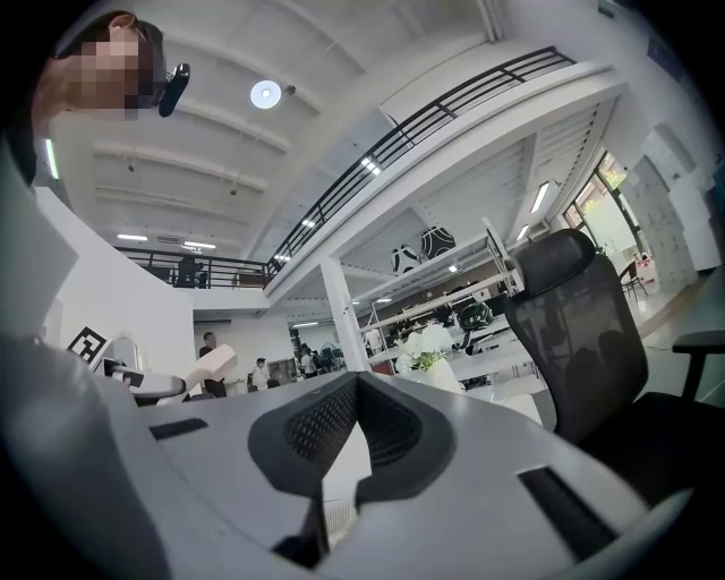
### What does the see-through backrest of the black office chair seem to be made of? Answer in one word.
Mesh

### Next: the point at [221, 168] or the point at [480, 163], which is closer to the camera? Answer in a sentence.
The point at [480, 163] is closer.

### camera distance: the spot located at [210, 366] less than the point at [229, 313]?
Yes

### Which sits in front relative to the camera, the point at [232, 308] or the point at [461, 192]? Tell me briefly.
Closer: the point at [461, 192]

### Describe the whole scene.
This is a wide, fisheye view of a bright, white, high-ceilinged workspace with an upper level behind a black railing. A black gripper is in the foreground, with a black office chair to the right and white flowers behind it. A person leans in at the upper left, and a few other people are in the background.

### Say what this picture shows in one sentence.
A fisheye camera looks past a black two-fingered gripper into a large white office or workshop with an office chair, shelving and several people.

